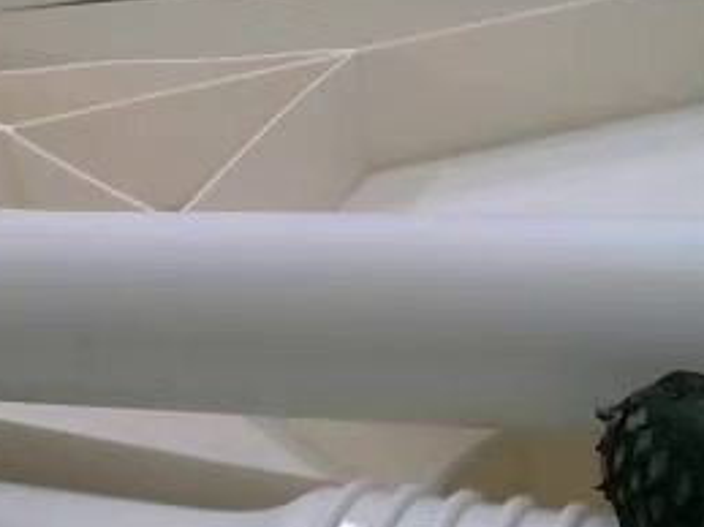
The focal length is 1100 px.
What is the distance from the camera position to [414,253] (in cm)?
11.7

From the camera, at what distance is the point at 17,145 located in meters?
0.27

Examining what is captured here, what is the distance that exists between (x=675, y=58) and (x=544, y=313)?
20.1 centimetres

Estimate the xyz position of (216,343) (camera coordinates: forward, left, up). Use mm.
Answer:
(119, 15, -9)

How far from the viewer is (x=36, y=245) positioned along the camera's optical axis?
0.405 feet

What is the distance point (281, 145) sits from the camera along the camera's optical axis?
0.834ft

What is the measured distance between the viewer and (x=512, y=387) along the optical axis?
0.11 meters

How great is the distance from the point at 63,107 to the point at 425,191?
0.368 feet

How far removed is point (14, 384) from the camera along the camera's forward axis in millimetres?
125

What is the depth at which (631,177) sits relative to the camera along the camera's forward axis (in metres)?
0.27

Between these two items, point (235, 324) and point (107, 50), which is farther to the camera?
point (107, 50)

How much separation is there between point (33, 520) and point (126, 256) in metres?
0.03

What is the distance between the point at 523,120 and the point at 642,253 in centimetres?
18.3

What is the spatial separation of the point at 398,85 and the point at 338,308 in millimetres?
179

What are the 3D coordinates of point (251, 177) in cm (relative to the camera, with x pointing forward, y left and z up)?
(24.3, 2.3, 1.8)

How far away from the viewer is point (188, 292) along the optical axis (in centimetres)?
11.8

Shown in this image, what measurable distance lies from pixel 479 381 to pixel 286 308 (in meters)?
0.02

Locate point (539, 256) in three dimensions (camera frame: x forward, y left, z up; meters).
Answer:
(0.115, -0.018, 0.000)

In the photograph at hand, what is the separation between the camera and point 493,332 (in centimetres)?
11.2
